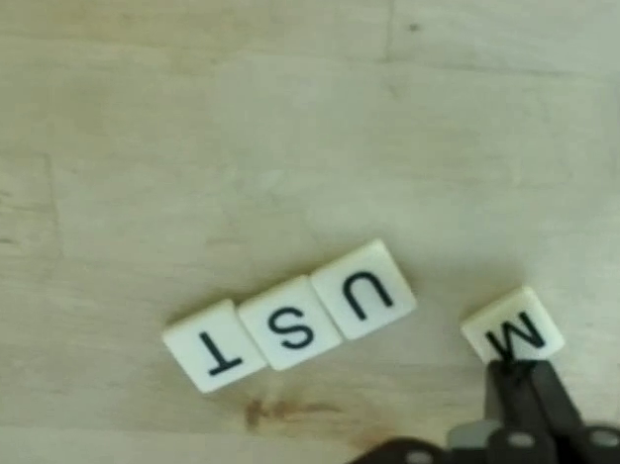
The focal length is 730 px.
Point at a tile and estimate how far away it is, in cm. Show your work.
Position in the image: (363, 291)
Endpoints: (327, 311), (400, 271)
Apparent size = √((400 − 327)² + (311 − 271)²) = 83 px
Actual size ≈ 1.9 cm
Distance from the camera = focal length × actual size / apparent size = 730 × 1.9 / 83 = 16.7 cm
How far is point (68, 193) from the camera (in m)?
0.155
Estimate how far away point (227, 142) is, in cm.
15.1
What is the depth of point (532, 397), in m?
0.147
